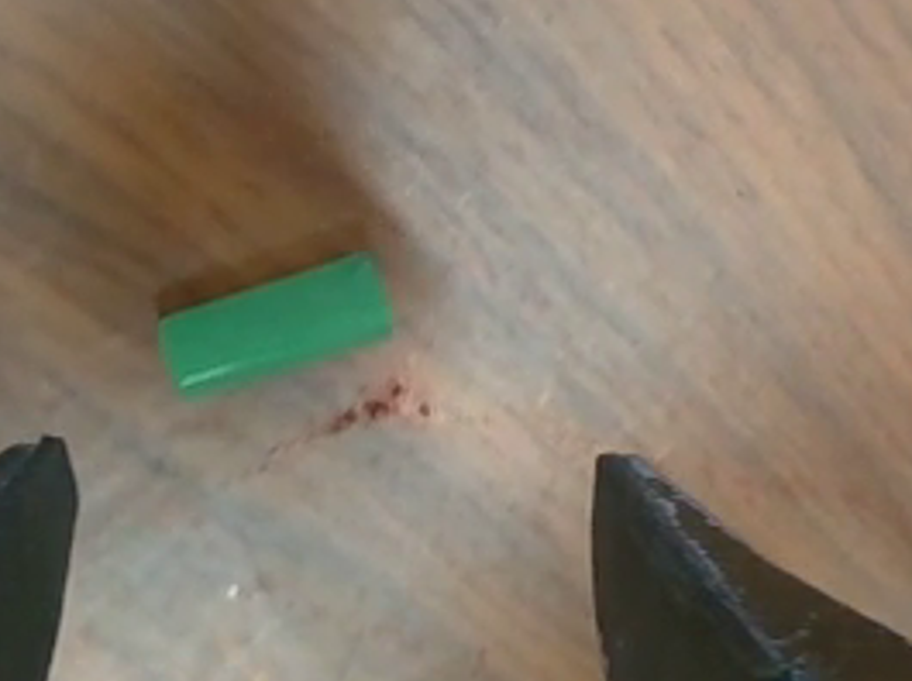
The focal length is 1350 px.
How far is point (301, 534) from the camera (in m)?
0.196
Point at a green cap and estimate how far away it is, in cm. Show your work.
Position in the image: (277, 328)
Edge pixels: (165, 363), (385, 293)
Size in the image = sqrt((385 - 165)^2 + (363 - 293)^2) = 231 px
Real size ≈ 3.1 cm
Depth = focal length * real size / size in the image = 1350 * 3.1 / 231 = 18.1 cm
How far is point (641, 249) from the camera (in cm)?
19.5
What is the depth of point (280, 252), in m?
0.185
